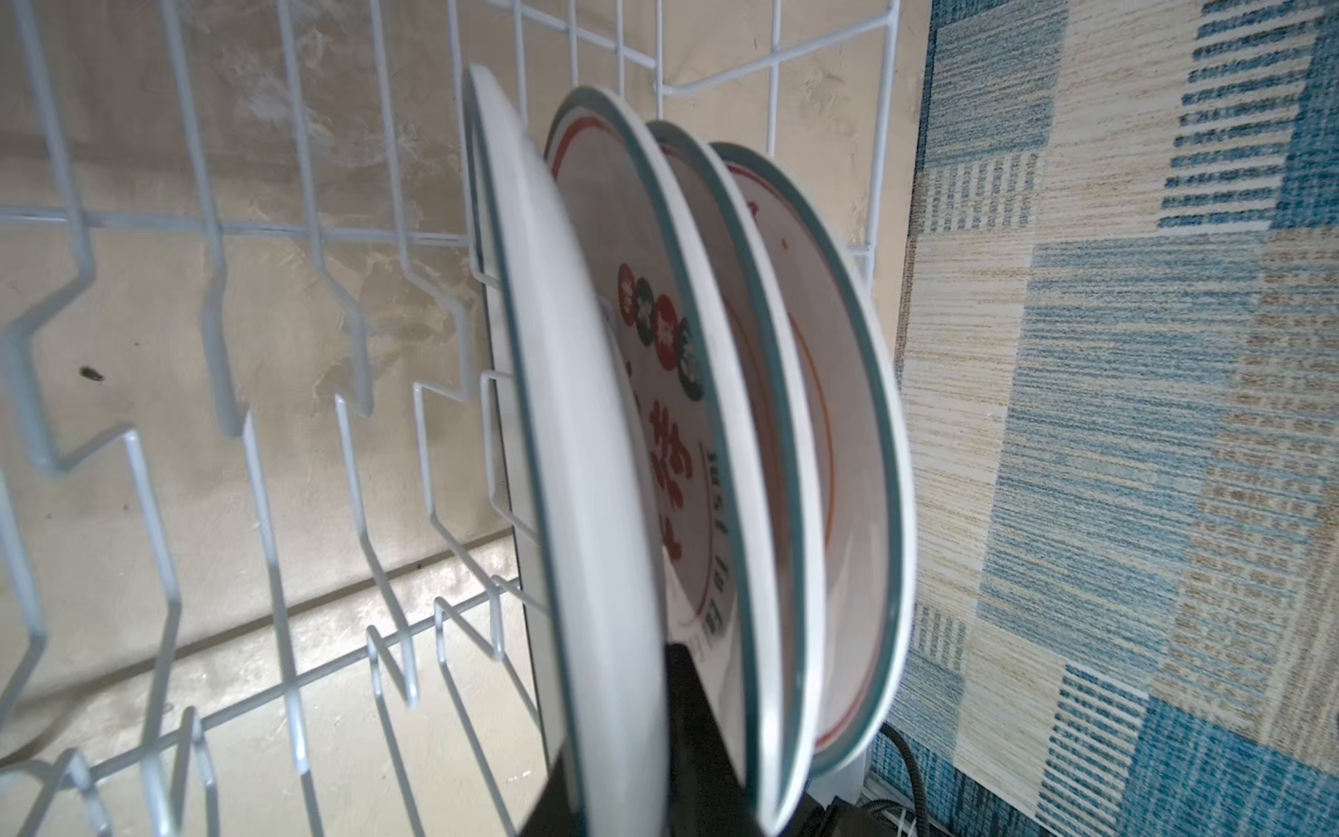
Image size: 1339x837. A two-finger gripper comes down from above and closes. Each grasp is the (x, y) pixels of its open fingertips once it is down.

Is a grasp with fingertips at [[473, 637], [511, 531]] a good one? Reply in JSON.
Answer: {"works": false, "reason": "blocked"}

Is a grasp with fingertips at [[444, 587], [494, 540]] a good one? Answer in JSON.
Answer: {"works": true}

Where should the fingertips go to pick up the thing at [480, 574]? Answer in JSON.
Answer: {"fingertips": [[446, 587], [495, 544]]}

